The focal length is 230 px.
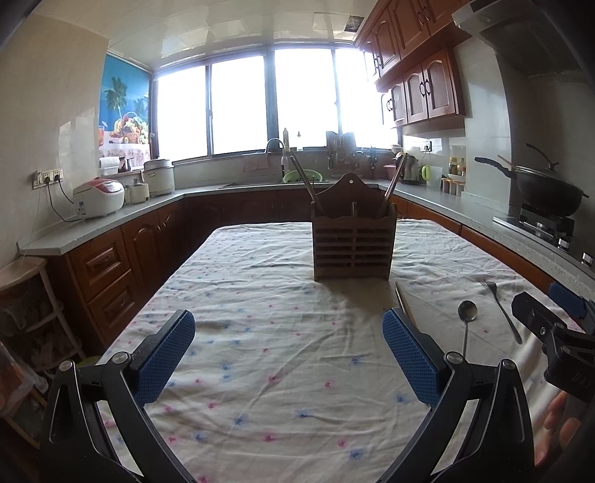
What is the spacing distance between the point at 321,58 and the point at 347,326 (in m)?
2.555

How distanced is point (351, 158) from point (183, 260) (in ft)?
5.176

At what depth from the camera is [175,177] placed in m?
2.104

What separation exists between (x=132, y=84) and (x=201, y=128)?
0.963m

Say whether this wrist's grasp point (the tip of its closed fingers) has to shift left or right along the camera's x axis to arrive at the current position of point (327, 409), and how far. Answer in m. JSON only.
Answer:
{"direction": "right", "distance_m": 0.039}

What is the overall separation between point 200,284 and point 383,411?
0.363 metres

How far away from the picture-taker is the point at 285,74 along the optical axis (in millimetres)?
1886

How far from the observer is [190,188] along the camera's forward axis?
1.946m

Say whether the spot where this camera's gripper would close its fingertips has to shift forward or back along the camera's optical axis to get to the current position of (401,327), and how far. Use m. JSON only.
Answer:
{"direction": "back", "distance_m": 0.042}

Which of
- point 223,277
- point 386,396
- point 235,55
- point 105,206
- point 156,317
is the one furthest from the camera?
point 235,55

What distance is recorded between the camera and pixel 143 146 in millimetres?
1910

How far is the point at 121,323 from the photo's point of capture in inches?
33.65

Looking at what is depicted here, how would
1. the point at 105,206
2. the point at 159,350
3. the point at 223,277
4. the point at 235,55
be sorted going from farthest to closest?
the point at 235,55 → the point at 105,206 → the point at 223,277 → the point at 159,350

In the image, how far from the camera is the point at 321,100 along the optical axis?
77.41 inches

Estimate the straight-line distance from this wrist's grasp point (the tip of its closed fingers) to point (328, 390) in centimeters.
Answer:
13.3

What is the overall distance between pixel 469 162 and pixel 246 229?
1133 mm

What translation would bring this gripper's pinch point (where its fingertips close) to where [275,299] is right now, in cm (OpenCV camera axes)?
(-1.7, 5.3, 22.4)

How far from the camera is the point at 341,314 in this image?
12.12 inches

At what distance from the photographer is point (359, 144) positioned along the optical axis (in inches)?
81.35

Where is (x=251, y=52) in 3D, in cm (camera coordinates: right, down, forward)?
(-35.8, -199.2, 175.6)

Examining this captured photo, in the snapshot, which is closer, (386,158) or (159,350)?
(159,350)

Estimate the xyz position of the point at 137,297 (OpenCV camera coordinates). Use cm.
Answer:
(-79.4, 28.5, 101.3)

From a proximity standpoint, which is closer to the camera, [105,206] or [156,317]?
[156,317]

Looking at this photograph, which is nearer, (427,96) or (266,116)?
(427,96)

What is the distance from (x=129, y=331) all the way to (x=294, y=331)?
0.816 feet

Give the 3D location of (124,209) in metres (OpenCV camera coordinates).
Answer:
(-0.964, -0.203, 1.112)

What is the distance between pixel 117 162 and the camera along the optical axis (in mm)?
1413
